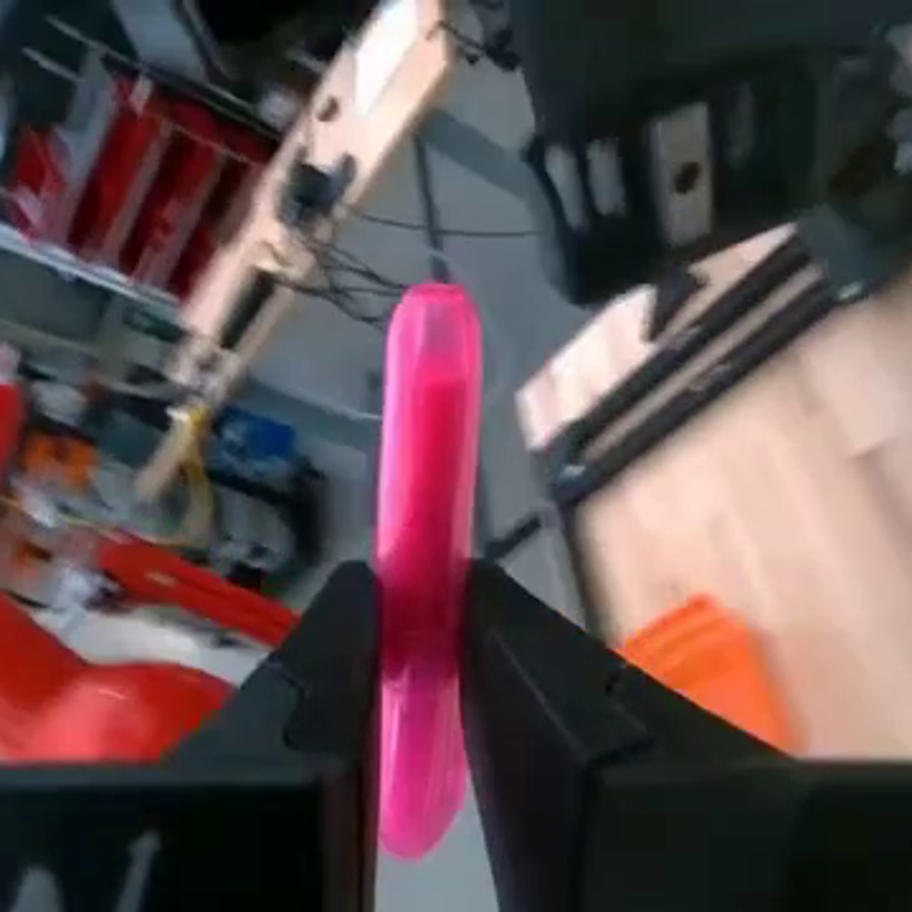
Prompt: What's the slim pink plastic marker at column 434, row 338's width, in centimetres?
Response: 1 cm.

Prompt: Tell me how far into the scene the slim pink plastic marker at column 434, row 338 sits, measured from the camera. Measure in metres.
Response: 0.08 m.

